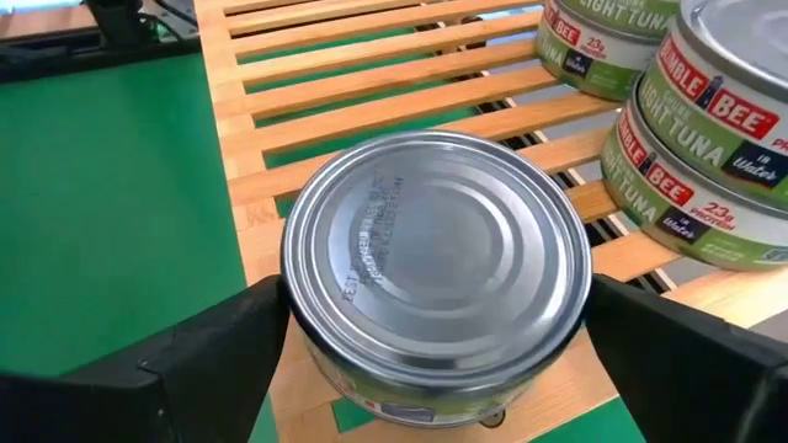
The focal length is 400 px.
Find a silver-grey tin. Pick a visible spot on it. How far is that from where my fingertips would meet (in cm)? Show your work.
Where the fingertips would meet: at (436, 290), depth ≈ 10.9 cm
Silver-grey tin: at (436, 250), depth ≈ 9.5 cm
Ahead = object depth − fingertip depth = 9.5 − 10.9 = -1.4 cm
Right of the fingertips ≈ -0.1 cm
Down from the fingertips ≈ -1.2 cm
Straight-line distance = √(ahead² + right² + down²) = √((-1.4)² + (-0.1)² + (-1.2)²) = 1.8 cm
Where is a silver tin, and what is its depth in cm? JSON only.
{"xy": [734, 30], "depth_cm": 12.5}
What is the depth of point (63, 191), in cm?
37.0
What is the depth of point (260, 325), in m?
0.087
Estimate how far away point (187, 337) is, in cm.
6.9
